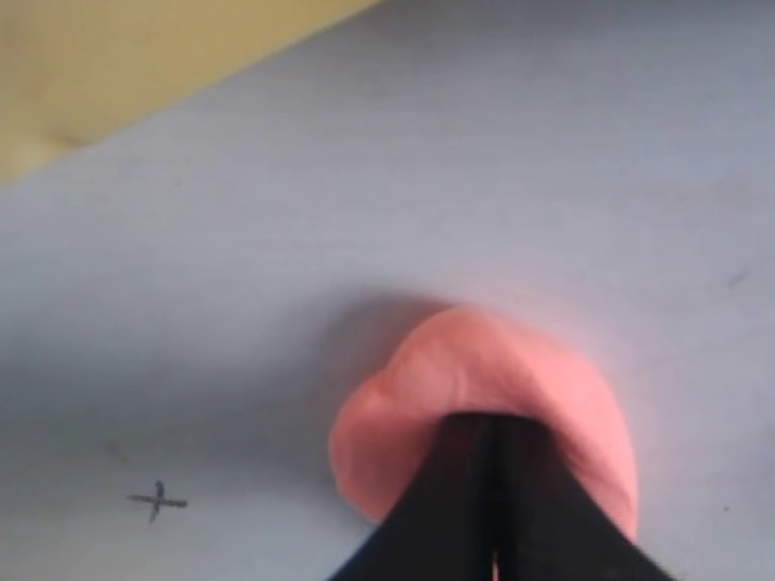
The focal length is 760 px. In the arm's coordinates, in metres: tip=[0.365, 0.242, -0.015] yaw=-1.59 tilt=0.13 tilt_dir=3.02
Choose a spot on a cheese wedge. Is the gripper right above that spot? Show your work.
Cheese wedge: at (127, 8)
Going straight down, the gripper lands at: (496, 419)
Error right in the picture ≈ -0.037 m
Error up in the picture ≈ 0.071 m
Picture right, in the arm's axes = (cos(yaw), sin(yaw)) = (cos(-1.59), sin(-1.59)) = (-0.019, -1.000)
Picture up, in the arm's axes = (-sin(yaw), cos(yaw)) = (1.000, -0.019)
Move = error right × picture right + error up × picture up = -0.037 × (-0.019, -1.000) + 0.071 × (1.000, -0.019) = (0.072, 0.036) m
New position = tip + move = (0.365, 0.242) + (0.072, 0.036) = (0.437, 0.278) m
Distance to move = √(0.072² + 0.036²) = 0.080 m
Lined up (within 0.02 m)? 0.080 ≥ 0.02, so no
